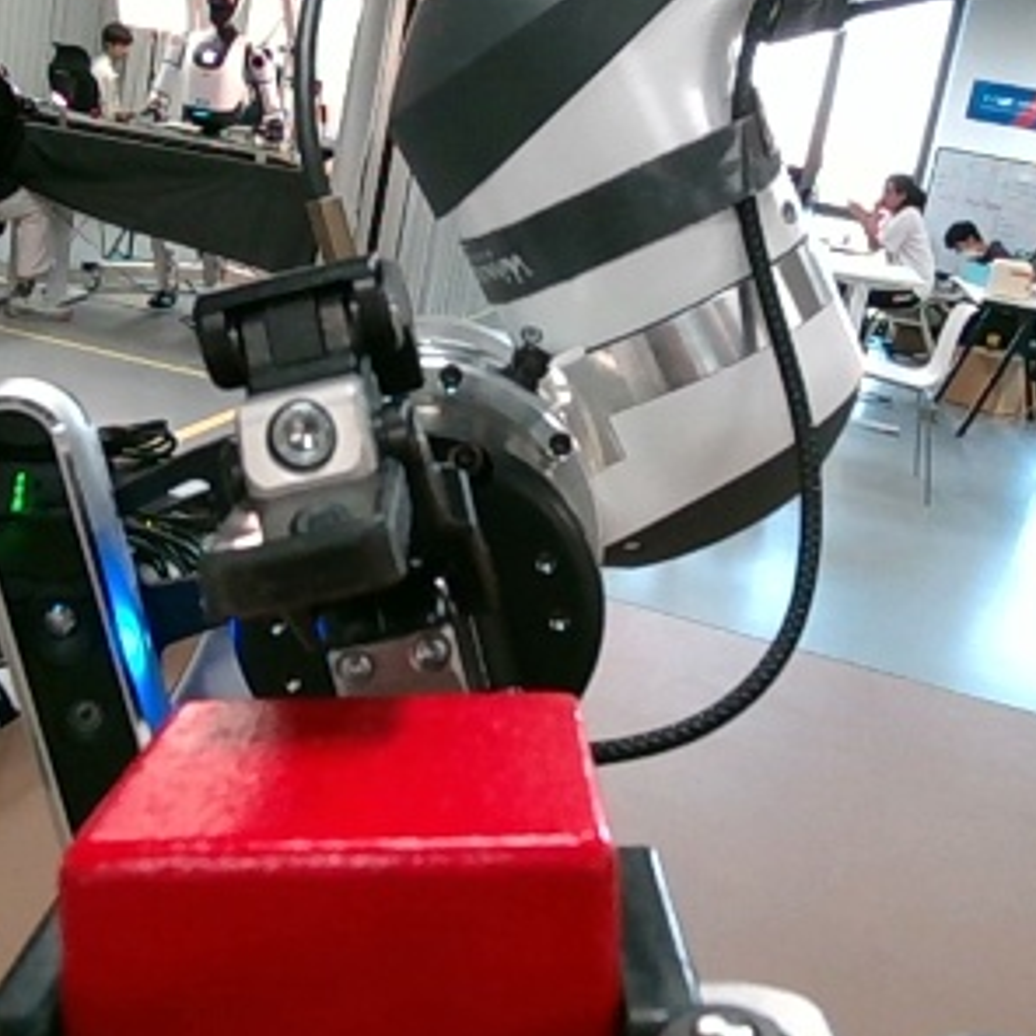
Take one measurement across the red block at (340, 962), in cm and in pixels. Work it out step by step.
Physical span ≈ 4.9 cm
Edges: (64, 962), (617, 962)
Apparent span = 617 − 64 = 553 px
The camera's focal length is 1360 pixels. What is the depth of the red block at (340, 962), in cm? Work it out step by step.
Depth = focal length × physical span / apparent span = 1360 × 4.9 / 553 = 12.1 cm
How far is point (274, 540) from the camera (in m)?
0.18
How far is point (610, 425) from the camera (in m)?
0.43
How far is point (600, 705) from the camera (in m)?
1.11
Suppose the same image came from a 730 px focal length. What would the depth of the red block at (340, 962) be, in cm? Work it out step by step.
Depth = focal length × physical span / apparent span = 730 × 4.9 / 553 = 6.5 cm
